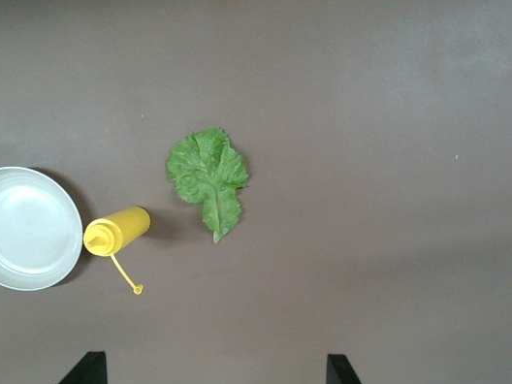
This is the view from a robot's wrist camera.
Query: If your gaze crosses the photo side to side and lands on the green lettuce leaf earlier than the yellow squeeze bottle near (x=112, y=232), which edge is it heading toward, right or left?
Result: left
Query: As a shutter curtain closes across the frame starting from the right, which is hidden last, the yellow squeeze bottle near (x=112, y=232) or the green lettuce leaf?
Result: the yellow squeeze bottle
